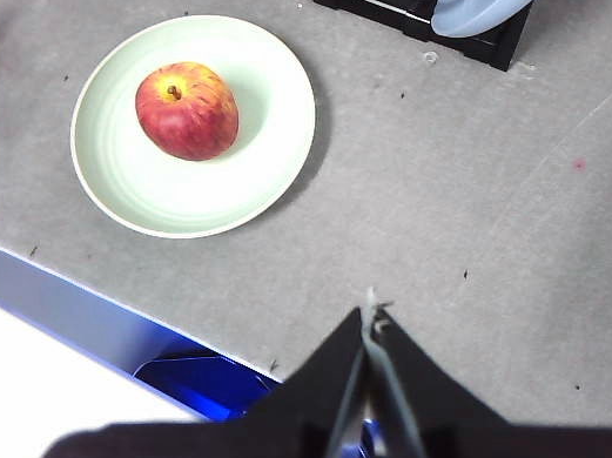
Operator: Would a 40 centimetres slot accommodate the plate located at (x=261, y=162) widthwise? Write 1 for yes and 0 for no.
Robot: 1
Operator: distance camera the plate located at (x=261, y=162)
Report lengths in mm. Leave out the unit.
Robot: 438
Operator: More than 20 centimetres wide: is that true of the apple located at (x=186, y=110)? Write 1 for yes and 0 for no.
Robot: 0
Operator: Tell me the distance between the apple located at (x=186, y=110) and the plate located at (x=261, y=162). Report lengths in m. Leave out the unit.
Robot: 0.076
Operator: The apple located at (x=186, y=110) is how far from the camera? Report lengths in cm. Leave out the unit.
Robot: 38.3
